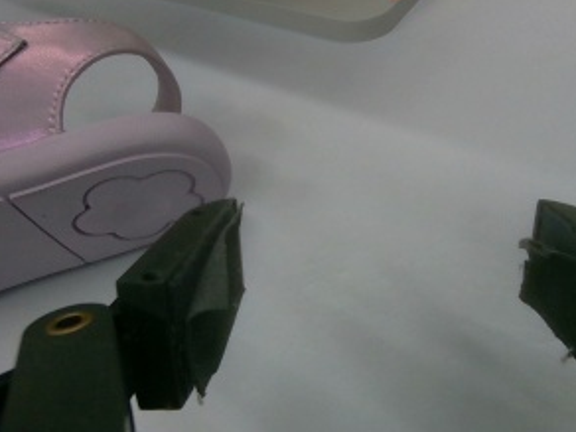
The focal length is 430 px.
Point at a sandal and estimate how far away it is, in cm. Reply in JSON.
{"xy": [62, 198], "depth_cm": 11.4}
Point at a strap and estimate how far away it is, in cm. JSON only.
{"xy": [8, 81], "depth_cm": 11.3}
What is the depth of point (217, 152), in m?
0.13
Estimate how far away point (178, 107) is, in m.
0.17
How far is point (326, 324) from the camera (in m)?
0.13
